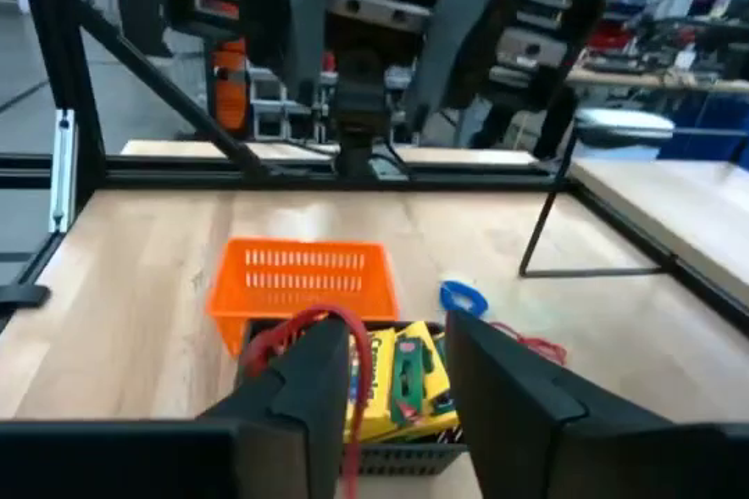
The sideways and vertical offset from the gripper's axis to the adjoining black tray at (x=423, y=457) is 0.034 meters right and 0.166 meters down.
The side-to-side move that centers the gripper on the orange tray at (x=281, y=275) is 0.083 meters left.
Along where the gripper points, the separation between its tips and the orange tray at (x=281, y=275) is 0.318 meters.
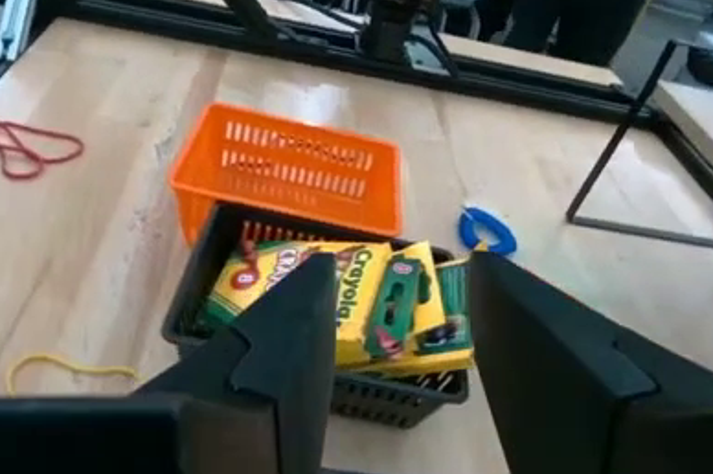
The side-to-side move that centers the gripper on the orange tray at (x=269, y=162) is 0.070 meters left.
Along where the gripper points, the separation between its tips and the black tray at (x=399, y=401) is 0.147 meters.
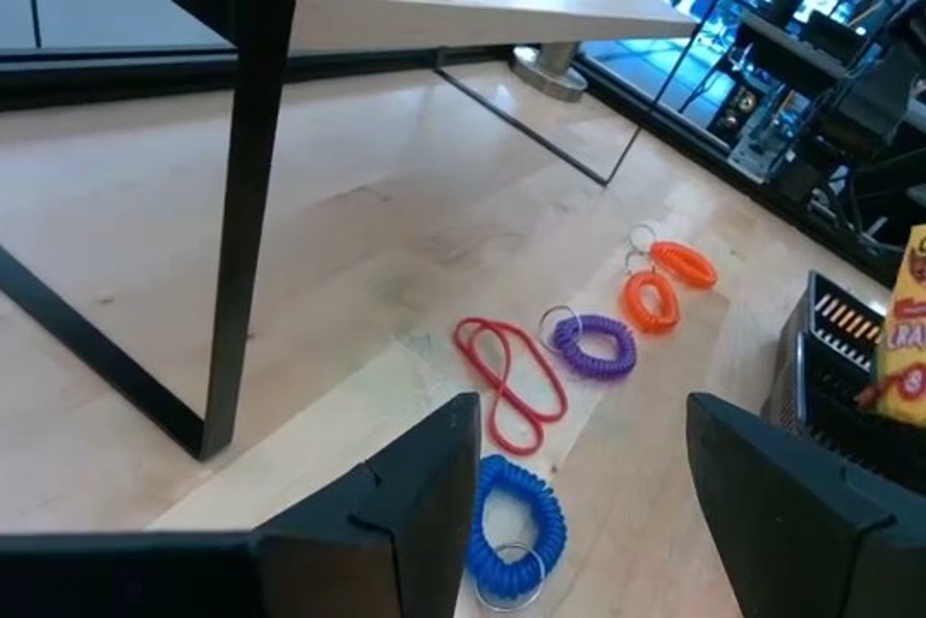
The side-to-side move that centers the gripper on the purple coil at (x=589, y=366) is 0.020 meters right.
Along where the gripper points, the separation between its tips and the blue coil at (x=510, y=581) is 0.051 meters.
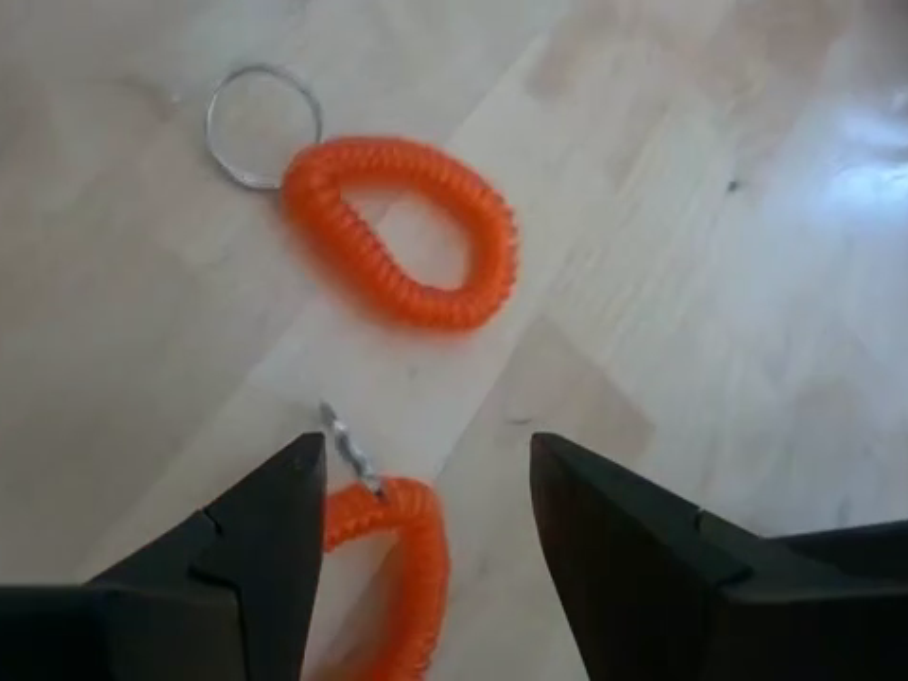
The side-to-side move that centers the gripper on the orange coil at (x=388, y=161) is 0.006 meters left.
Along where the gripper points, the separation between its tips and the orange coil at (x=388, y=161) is 0.051 meters.
